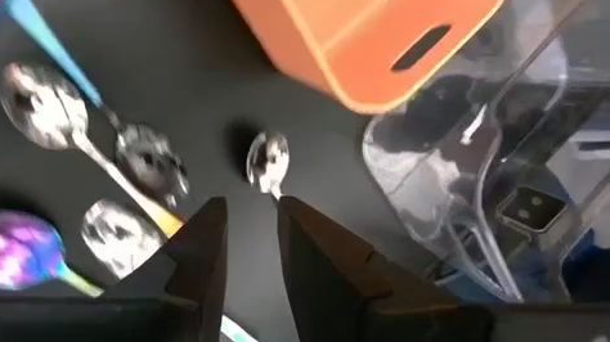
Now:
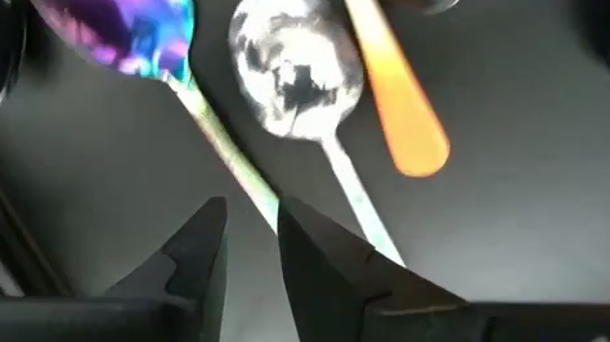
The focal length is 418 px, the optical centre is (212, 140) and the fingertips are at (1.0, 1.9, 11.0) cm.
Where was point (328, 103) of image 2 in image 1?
[142, 249]
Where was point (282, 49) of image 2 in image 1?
[107, 224]
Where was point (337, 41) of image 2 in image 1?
[135, 218]
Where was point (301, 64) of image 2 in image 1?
[118, 225]
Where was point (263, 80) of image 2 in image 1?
[103, 246]
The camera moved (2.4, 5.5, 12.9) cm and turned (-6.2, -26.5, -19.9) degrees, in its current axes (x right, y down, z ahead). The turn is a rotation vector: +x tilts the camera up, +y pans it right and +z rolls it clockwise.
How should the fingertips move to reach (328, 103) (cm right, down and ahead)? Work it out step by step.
Match in image 1: (142, 249)
Lens distortion: small
Without the rotation = (142, 249) rotated by (6.2, 26.5, 19.9) degrees = (310, 207)
Shift in y = 207 - 103 = 104 px
Pixels from centre = 207 - 140 = 67 px
Depth = (focal length * move down - pixels from centre * move ahead) / shift = (418 * 5.5 - 67 * 12.9) / 104 = (2299 - 864.3) / 104 = 1434.7 / 104 = 13.8 cm
Right of the camera = (x - centre x) * depth / focal length = (328 - 212) * 13.8 / 418 = 3.8 cm
Down from the camera = (y - centre y) * depth / focal length = (103 - 140) * 13.8 / 418 = -1.2 cm
From the fingertips = (right, down, depth) - fingertips = (3.8, -1.2, 13.8) - (1.0, 1.9, 11.0) = (2.8, -3.1, 2.8) cm
Between the fingers? no
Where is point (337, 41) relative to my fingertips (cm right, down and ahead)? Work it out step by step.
Match in image 1: (135, 218)
Lens distortion: small
Without the rotation = (135, 218) rotated by (6.2, 26.5, 19.9) degrees = (314, 176)
Shift in y = 176 - 41 = 135 px
Pixels from centre = 176 - 140 = 36 px
Depth = (focal length * move down - pixels from centre * move ahead) / shift = (418 * 5.5 - 36 * 12.9) / 135 = (2299 - 464.4) / 135 = 1834.6 / 135 = 13.6 cm
Right of the camera = (x - centre x) * depth / focal length = (337 - 212) * 13.6 / 418 = 4.1 cm
Down from the camera = (y - centre y) * depth / focal length = (41 - 140) * 13.6 / 418 = -3.2 cm
From the fingertips = (right, down, depth) - fingertips = (4.1, -3.2, 13.6) - (1.0, 1.9, 11.0) = (3.1, -5.1, 2.6) cm
Between the fingers? no
